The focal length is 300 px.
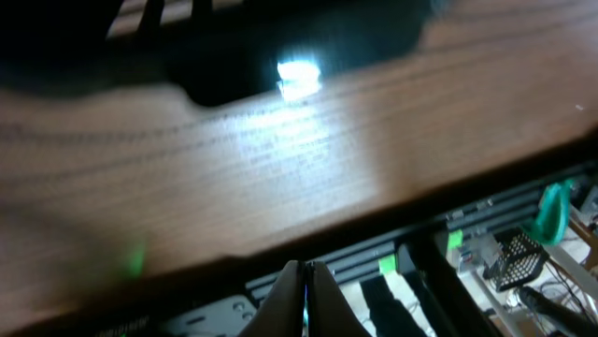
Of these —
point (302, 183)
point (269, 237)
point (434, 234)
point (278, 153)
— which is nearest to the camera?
point (278, 153)

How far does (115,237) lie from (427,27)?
9.08 inches

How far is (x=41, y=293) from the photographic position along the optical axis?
0.218m

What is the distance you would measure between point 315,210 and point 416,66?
121 mm

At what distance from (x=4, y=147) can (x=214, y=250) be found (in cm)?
13.8

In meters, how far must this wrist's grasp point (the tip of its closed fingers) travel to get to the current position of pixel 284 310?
0.032

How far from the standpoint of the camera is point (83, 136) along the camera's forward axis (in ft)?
0.504

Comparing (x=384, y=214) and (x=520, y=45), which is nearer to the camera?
(x=520, y=45)

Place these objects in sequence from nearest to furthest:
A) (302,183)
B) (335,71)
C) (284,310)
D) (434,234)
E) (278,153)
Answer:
(284,310)
(335,71)
(278,153)
(302,183)
(434,234)

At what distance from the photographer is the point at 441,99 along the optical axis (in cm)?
19.4

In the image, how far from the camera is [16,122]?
5.58 inches

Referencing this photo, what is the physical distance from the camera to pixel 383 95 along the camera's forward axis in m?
0.181

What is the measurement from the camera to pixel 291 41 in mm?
149

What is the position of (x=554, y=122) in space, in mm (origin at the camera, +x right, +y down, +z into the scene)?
(198, -37, 235)

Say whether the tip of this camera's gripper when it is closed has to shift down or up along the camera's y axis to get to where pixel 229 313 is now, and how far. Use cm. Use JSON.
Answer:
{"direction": "down", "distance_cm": 8.2}

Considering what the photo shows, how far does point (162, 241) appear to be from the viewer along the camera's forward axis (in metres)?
0.214

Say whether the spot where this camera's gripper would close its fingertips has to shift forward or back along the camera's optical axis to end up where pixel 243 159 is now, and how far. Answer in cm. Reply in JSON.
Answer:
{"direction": "forward", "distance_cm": 9.2}

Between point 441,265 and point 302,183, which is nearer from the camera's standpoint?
point 302,183

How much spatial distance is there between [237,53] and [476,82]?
149 millimetres

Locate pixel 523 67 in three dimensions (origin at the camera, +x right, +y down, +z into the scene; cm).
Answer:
(14.3, -6.5, 19.4)

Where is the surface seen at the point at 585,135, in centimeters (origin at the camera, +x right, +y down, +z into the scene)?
(24.1, -2.9, 25.5)

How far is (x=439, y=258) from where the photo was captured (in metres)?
0.256

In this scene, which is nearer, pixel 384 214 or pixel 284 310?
pixel 284 310

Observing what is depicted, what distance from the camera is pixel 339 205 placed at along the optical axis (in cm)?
23.6

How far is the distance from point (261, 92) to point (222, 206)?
0.087 metres

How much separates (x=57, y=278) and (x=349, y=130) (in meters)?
0.229

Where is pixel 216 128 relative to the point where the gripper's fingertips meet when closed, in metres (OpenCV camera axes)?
(-0.047, -0.056, 0.074)
